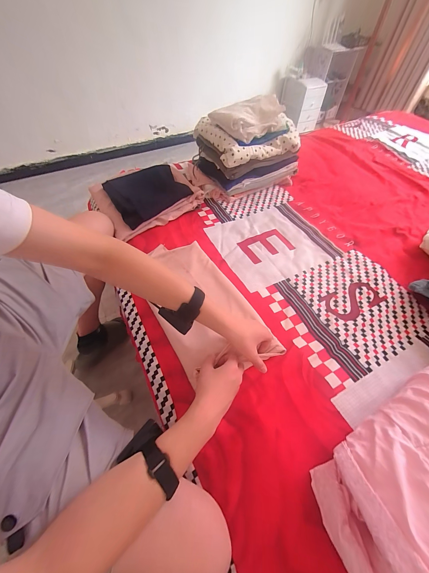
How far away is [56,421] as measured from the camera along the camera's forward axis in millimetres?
361

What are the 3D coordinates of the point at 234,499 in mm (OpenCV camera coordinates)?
(34, 358, 379)

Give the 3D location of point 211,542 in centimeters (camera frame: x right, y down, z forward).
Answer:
(-0.4, 34.7, 30.7)

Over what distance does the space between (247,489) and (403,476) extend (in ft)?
0.763

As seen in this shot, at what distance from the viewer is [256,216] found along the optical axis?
83.7 centimetres

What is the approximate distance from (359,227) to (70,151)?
2454 mm

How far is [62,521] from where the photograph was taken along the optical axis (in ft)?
0.845

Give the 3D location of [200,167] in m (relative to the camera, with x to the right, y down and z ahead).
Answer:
(-0.057, -0.496, 0.945)

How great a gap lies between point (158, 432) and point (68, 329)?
33.1cm

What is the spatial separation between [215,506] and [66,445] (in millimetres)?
245

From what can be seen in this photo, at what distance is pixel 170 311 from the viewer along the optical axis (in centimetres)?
42.8

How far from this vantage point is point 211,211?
2.747ft

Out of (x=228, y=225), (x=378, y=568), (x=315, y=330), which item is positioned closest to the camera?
(x=378, y=568)

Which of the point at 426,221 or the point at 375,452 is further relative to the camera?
the point at 426,221

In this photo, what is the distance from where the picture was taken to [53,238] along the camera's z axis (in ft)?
0.929

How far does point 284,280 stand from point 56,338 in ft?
1.925

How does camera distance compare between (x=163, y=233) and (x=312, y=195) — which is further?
(x=312, y=195)

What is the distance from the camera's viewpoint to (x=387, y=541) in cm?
25.7

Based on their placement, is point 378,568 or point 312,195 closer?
point 378,568

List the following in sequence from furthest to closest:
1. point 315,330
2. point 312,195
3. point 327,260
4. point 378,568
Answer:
point 312,195 > point 327,260 > point 315,330 > point 378,568

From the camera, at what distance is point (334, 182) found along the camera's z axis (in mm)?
972

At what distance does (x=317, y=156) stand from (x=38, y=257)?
124.5 centimetres

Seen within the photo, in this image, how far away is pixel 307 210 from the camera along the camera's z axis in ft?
2.802
